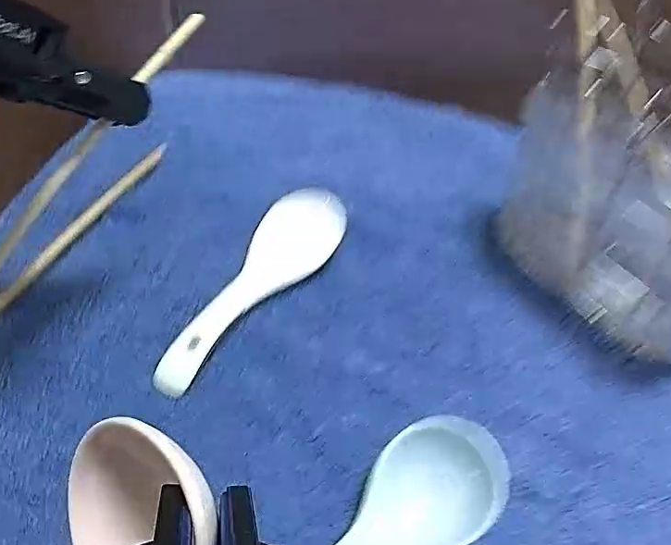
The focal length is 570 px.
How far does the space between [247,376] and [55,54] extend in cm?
15.3

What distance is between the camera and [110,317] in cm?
25.6

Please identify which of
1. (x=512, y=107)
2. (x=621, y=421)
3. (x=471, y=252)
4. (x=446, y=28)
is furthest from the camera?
(x=512, y=107)

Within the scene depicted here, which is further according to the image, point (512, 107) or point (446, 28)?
point (512, 107)

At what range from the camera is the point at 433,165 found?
1.258 ft

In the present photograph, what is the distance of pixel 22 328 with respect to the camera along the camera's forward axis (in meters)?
0.245

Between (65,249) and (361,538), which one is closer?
(361,538)

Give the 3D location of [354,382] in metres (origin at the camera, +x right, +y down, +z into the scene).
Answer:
(0.009, 0.048, 0.247)

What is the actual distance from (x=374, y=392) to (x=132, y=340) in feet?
0.367

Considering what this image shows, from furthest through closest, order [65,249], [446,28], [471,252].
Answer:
[446,28]
[471,252]
[65,249]

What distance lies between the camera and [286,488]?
0.678ft

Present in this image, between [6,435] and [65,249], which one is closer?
[6,435]

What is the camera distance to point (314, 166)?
0.363 metres

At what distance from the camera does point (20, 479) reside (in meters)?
0.190

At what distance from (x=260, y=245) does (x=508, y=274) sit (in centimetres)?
13.9

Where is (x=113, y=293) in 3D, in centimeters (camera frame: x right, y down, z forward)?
(-10.9, 0.9, 26.7)

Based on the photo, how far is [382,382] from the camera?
0.249 meters

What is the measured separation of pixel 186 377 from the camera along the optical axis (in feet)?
0.770

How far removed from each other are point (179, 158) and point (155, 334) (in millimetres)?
146

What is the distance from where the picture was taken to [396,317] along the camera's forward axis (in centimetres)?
27.8

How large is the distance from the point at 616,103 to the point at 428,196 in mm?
138

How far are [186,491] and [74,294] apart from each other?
18.5cm

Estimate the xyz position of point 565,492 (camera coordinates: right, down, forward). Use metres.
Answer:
(0.104, 0.089, 0.220)
